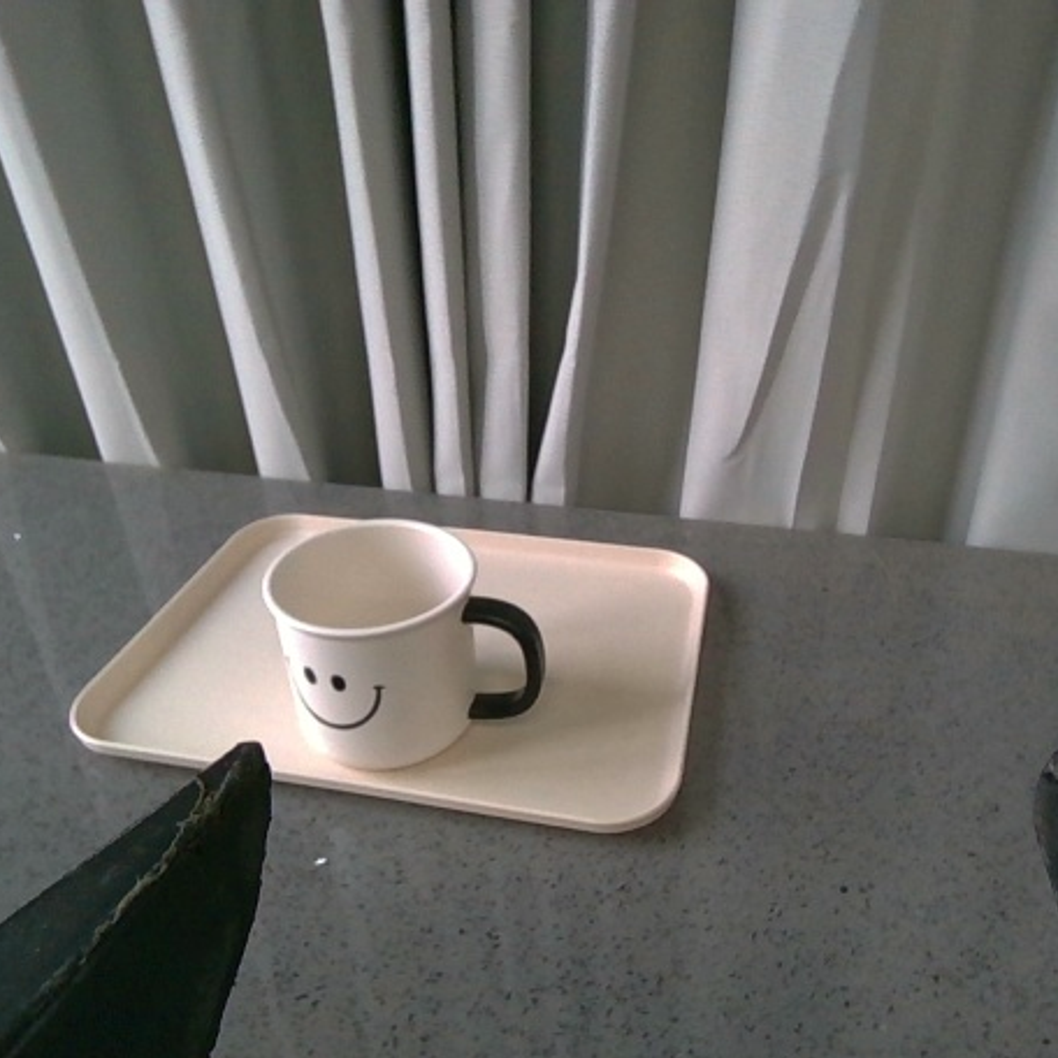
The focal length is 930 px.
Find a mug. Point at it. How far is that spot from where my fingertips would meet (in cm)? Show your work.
Where the fingertips would meet: pixel (650, 775), depth ≈ 10.0 cm
Mug: pixel (379, 678), depth ≈ 39.5 cm
Forward = object depth - fingertip depth = 39.5 - 10.0 = 29.5 cm
Right of the fingertips ≈ -9.3 cm
Down from the fingertips ≈ 2.5 cm
Straight-line distance = √(forward² + right² + down²) = √(29.5² + (-9.3)² + 2.5²) = 31.0 cm
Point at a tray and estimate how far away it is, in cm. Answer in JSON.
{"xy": [590, 759], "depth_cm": 44.3}
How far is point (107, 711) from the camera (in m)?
0.475
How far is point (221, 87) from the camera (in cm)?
53.7
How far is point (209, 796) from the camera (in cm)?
8.6
